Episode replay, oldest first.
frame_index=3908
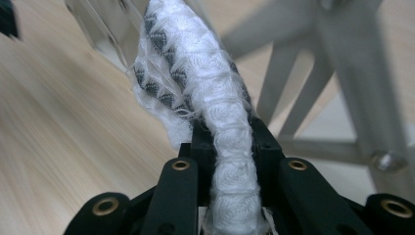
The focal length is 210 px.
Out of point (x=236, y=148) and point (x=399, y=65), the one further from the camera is point (x=399, y=65).
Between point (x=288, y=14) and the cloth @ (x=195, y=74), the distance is 4 cm.
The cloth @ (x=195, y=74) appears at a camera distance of 8 cm.
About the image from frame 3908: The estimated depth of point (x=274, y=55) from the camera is 8 cm.
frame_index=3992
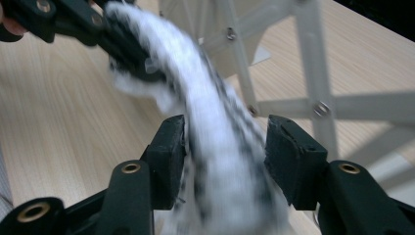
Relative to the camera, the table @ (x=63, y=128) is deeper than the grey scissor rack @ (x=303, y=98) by 8 cm.
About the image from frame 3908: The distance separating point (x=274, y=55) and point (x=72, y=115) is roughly 21 cm.
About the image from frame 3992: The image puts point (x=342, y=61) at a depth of 32 cm.
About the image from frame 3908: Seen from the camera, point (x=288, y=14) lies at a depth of 7 cm.
